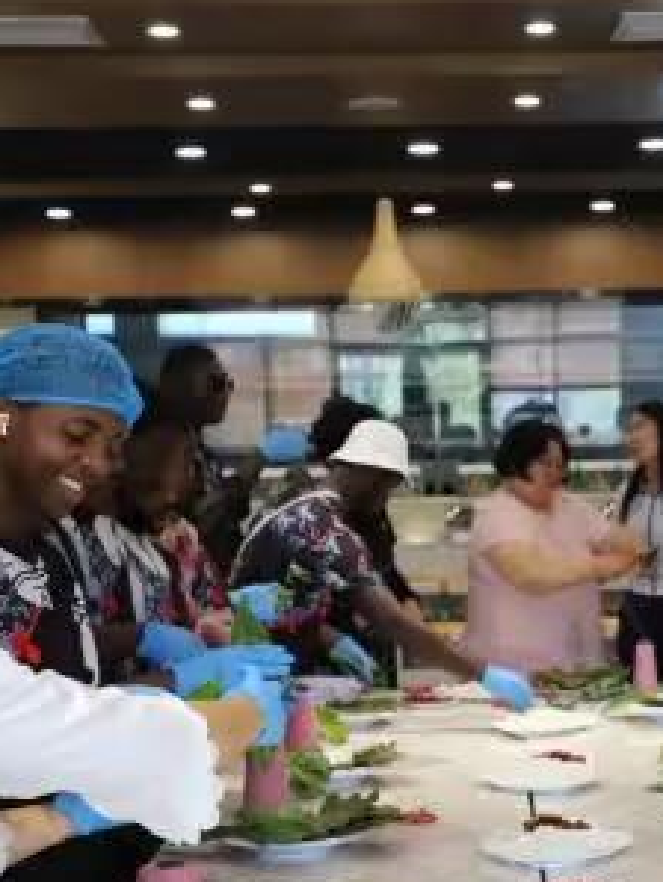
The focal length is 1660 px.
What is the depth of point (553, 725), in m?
3.582
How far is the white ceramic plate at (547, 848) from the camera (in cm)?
240.0
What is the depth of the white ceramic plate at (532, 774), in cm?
297.1
